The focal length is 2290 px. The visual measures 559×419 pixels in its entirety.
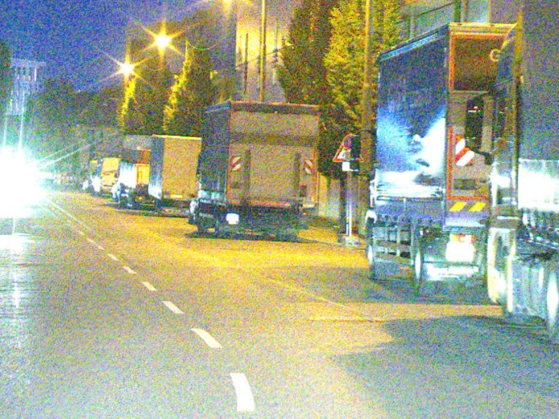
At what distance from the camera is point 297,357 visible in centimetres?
2000

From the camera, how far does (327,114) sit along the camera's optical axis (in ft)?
213

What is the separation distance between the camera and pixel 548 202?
80.7 feet

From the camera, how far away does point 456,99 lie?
31.4 metres

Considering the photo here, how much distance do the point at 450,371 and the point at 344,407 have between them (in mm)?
3169

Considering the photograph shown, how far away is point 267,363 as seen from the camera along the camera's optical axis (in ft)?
63.1

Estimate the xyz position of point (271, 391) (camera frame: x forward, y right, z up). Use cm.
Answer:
(1685, -6, -133)

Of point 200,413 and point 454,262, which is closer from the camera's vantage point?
point 200,413

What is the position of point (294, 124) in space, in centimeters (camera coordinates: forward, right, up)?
(6489, 43, 239)

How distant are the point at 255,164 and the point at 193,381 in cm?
4711

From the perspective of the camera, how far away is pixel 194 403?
15.9 metres

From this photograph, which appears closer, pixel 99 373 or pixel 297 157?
pixel 99 373

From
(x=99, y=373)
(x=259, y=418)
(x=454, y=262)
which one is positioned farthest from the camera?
(x=454, y=262)

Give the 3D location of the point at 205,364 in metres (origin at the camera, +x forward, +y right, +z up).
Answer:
(19.10, -0.62, -1.28)

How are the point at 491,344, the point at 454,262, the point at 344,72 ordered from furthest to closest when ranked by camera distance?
the point at 344,72 > the point at 454,262 > the point at 491,344

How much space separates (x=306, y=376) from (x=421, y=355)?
261cm

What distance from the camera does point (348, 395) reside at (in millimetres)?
16587

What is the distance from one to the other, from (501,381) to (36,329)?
6.82 metres

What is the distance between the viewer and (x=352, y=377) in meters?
18.3

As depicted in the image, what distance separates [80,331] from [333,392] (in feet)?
22.3

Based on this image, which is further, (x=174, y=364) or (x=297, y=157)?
(x=297, y=157)

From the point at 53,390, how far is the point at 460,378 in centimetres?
346

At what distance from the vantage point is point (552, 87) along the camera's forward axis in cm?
2457
